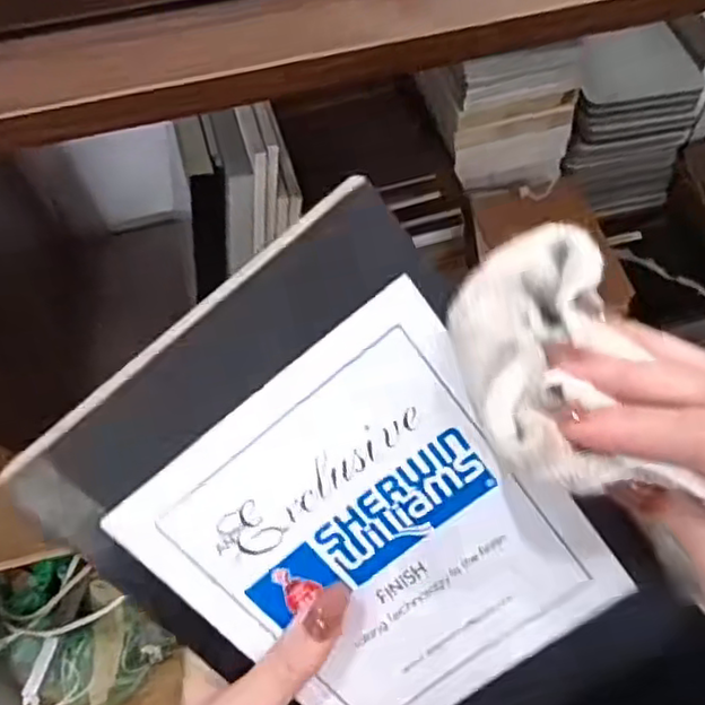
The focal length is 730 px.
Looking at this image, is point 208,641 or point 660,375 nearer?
point 660,375

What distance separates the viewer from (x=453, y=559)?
270mm

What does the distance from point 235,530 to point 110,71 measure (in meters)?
0.206

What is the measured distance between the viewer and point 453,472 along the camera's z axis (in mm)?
261

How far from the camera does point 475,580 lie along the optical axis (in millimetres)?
274

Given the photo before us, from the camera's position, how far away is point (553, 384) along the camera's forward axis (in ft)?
0.757

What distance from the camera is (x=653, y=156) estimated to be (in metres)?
0.670

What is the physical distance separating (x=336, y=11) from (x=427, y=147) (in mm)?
271

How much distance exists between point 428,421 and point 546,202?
37.1 centimetres

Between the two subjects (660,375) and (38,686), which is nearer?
(660,375)

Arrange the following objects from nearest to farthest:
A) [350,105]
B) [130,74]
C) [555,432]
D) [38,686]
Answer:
[555,432], [130,74], [350,105], [38,686]

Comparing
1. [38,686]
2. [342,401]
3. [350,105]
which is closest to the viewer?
[342,401]

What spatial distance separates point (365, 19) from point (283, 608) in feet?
0.845

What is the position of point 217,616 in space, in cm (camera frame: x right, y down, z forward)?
(-4.8, 9.5, 25.6)

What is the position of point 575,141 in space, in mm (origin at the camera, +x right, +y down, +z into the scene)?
(187, -173, 618)

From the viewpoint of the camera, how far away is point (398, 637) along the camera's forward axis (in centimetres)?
27.5

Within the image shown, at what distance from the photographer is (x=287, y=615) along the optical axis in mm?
263

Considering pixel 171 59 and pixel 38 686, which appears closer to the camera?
pixel 171 59

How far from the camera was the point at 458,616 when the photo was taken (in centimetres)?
27.4

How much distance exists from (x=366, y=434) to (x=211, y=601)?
0.081 meters

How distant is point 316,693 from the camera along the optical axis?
0.274 meters

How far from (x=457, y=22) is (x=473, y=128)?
0.771 feet

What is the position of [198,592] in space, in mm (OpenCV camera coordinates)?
(-54, 85, 253)
